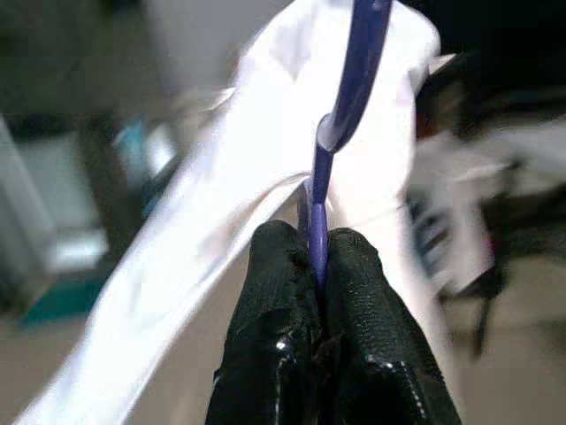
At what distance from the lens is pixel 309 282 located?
0.229 ft

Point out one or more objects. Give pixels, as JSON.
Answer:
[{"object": "purple hanger", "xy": [354, 80]}]

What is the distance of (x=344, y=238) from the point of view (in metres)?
0.082

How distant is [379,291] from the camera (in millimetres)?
63

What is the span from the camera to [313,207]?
90 mm

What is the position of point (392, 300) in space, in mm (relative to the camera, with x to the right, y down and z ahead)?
(19, 16, 62)

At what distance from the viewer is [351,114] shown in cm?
6.4

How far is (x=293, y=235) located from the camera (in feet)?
0.279

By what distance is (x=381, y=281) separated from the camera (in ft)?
0.219

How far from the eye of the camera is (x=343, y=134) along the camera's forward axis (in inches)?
2.66
